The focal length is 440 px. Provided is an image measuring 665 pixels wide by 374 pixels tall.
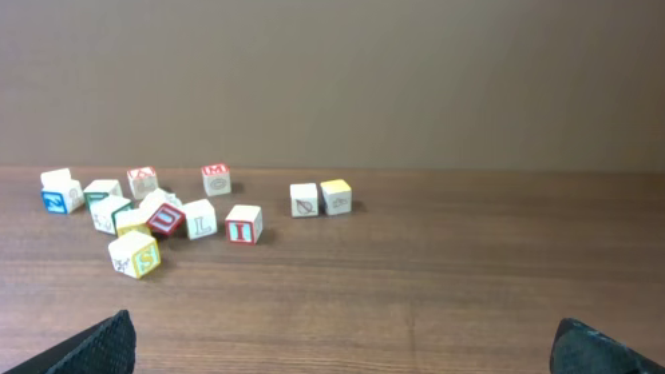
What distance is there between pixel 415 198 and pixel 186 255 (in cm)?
28.3

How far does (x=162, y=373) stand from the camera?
12.30 inches

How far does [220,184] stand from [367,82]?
23.7 cm

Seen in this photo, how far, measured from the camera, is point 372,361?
1.057ft

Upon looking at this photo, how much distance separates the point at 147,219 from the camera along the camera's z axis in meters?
0.449

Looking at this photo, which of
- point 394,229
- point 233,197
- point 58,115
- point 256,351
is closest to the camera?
point 256,351

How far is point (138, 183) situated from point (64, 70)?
7.84 inches

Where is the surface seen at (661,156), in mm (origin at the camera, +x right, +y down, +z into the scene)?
(484, -44, 619)

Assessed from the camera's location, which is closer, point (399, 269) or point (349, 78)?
point (399, 269)

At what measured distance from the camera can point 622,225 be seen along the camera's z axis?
1.630ft

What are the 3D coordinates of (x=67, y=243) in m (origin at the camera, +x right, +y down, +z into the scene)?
(-0.278, 0.060, 0.461)

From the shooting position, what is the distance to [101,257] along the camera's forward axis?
0.441 metres

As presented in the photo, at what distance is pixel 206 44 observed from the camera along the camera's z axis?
1.860 ft

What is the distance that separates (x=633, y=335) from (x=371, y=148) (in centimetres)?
38.4

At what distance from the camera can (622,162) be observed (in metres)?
0.626

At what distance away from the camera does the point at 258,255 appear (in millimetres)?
442

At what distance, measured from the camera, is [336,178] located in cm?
61.1

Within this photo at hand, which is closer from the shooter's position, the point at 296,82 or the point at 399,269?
the point at 399,269

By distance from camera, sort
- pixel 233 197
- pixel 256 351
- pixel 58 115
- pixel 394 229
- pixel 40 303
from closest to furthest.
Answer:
pixel 256 351 → pixel 40 303 → pixel 394 229 → pixel 233 197 → pixel 58 115

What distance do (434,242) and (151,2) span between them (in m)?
0.452

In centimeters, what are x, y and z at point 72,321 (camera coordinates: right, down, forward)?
(-21.2, 11.0, 35.9)

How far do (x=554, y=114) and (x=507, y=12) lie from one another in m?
0.160

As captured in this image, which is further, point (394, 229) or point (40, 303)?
point (394, 229)
